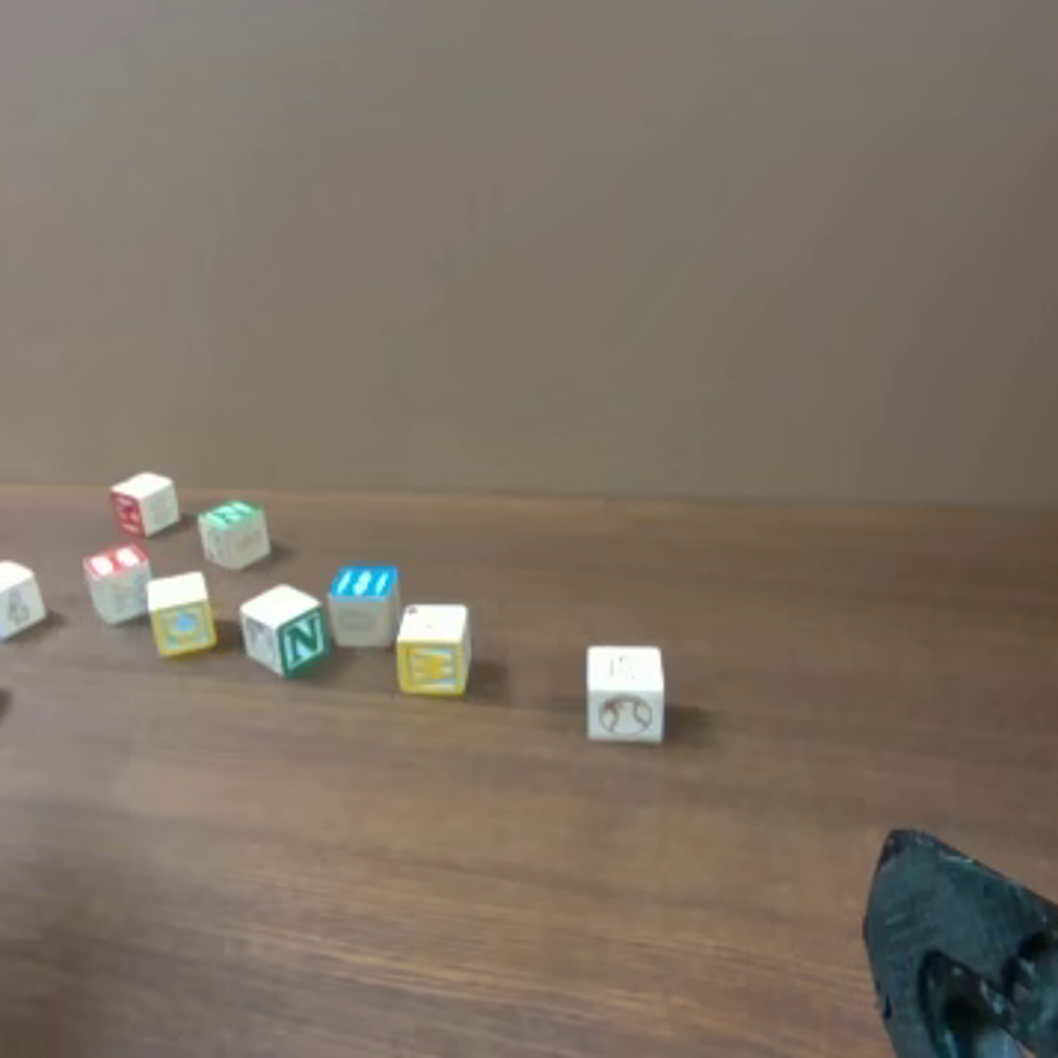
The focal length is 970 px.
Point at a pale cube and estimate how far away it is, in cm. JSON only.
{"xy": [623, 668], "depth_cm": 39.8}
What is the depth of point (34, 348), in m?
0.697
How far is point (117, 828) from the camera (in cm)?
37.9
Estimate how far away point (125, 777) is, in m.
0.408
